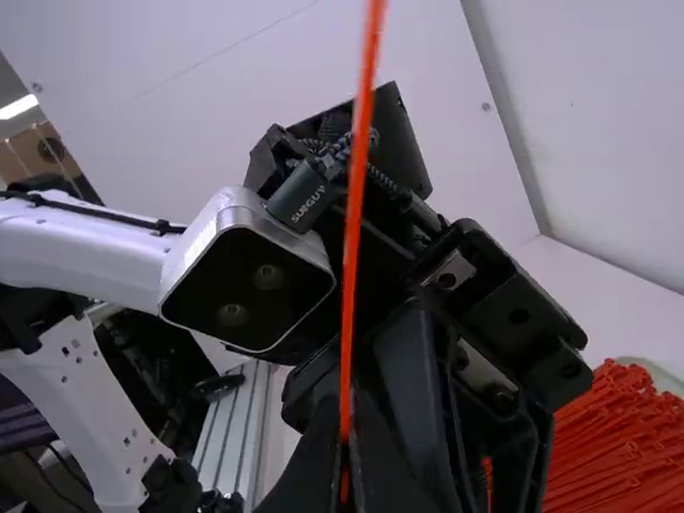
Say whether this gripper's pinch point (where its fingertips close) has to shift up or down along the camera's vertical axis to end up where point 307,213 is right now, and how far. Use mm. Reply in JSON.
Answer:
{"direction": "up", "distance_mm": 49}

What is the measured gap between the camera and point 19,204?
290mm

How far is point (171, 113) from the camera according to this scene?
0.756 metres

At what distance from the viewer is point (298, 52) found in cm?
74.9

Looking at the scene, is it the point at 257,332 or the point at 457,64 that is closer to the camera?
the point at 257,332

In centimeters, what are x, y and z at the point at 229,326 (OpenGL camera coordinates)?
(-3.8, -2.2, -14.0)

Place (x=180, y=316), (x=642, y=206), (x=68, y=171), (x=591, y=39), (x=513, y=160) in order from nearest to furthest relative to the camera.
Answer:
(x=180, y=316), (x=591, y=39), (x=642, y=206), (x=513, y=160), (x=68, y=171)

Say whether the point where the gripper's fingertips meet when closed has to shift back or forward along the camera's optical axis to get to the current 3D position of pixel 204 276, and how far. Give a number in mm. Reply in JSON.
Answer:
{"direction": "forward", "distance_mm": 31}

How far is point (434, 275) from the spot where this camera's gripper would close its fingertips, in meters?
0.061

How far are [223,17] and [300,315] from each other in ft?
2.463

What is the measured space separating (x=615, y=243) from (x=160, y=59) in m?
0.849

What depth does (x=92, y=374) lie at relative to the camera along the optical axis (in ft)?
1.206

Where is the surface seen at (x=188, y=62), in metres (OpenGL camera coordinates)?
(-0.273, 0.351, -0.734)

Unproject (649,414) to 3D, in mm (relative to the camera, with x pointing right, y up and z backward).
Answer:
(324, -162, -440)

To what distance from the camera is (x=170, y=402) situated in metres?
2.002

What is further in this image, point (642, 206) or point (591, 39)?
point (642, 206)

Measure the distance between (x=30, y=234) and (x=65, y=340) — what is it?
0.386 feet

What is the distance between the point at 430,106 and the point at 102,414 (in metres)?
0.729

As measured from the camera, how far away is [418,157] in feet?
0.661

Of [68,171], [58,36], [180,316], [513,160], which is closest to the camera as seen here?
[180,316]

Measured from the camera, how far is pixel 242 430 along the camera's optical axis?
2.313ft

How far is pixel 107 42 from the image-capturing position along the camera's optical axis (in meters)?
0.712

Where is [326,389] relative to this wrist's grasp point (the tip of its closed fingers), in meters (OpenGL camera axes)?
(-0.007, -0.010, -0.053)

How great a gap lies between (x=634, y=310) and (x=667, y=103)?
0.278 m

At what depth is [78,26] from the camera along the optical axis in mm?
702

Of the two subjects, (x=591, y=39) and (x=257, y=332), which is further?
(x=591, y=39)

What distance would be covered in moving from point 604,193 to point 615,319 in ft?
0.703
